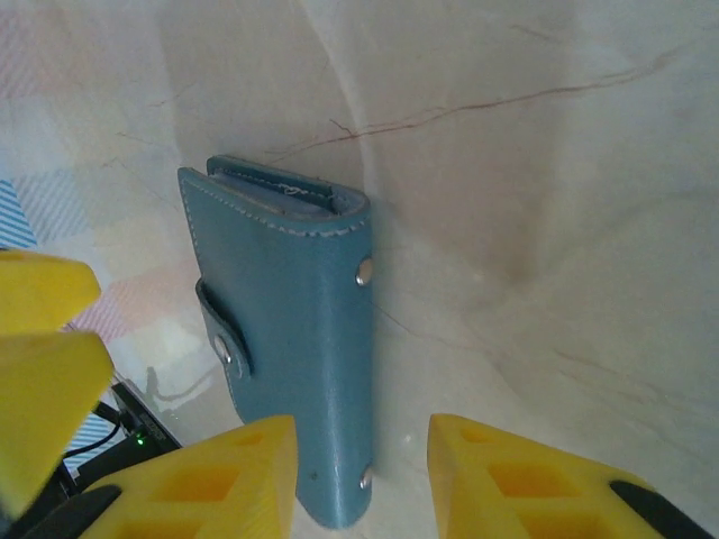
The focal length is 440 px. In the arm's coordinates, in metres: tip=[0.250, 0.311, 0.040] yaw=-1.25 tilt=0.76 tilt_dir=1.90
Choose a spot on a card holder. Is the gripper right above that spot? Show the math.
Card holder: pixel (293, 338)
Where the gripper would land: (439, 372)
Error right in the image ~ -0.029 m
Error up in the image ~ 0.008 m
Image right, in the arm's axes = (cos(yaw), sin(yaw)) = (cos(-1.25), sin(-1.25)) = (0.315, -0.949)
Image up, in the arm's axes = (-sin(yaw), cos(yaw)) = (0.949, 0.315)
Move = error right * image right + error up * image up = -0.029 * (0.315, -0.949) + 0.008 * (0.949, 0.315) = (-0.002, 0.030) m
New position = tip + move = (0.250, 0.311) + (-0.002, 0.030) = (0.248, 0.341) m
Distance to move = sqrt((-0.002)**2 + 0.030**2) = 0.030 m
Lined up (within 0.02 m)? 0.030 >= 0.02, so no
